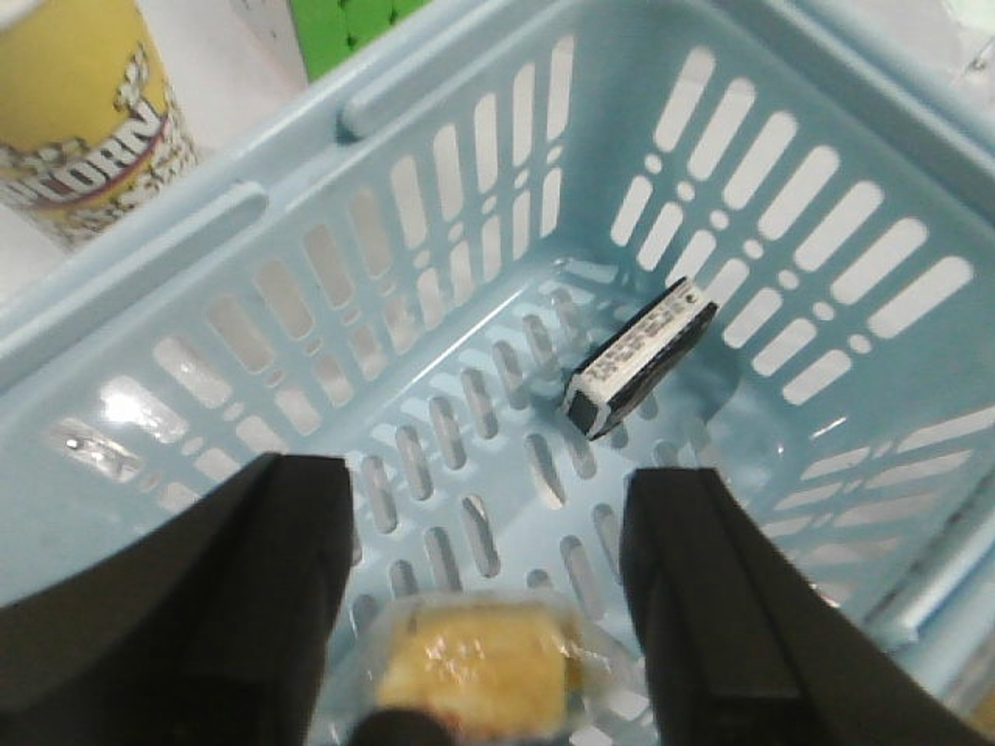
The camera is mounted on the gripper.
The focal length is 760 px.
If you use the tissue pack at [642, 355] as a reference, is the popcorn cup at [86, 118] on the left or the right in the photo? left
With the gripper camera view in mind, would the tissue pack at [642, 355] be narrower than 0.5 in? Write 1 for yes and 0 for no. 0
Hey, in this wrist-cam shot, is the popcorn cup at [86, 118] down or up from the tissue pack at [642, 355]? up
